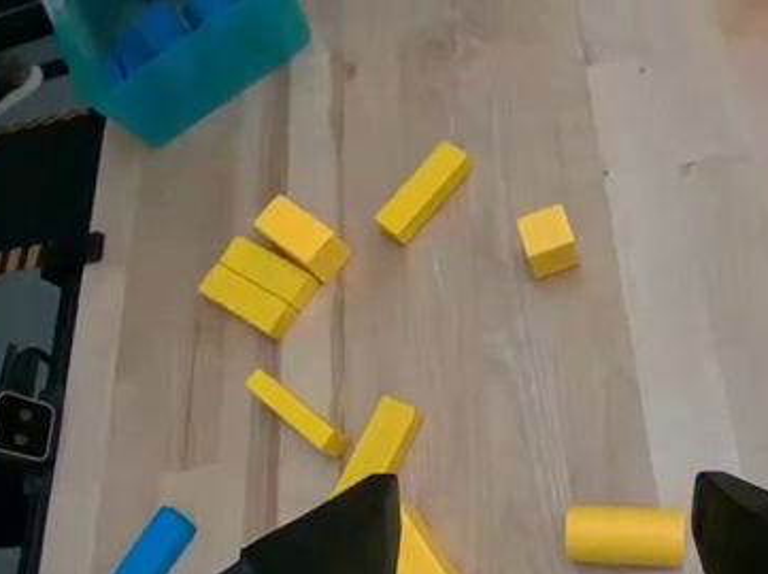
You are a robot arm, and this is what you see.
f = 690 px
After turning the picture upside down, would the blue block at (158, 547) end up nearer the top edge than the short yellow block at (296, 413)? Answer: yes
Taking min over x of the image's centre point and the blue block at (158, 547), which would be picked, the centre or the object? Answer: the object
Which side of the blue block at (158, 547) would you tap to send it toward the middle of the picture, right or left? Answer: left
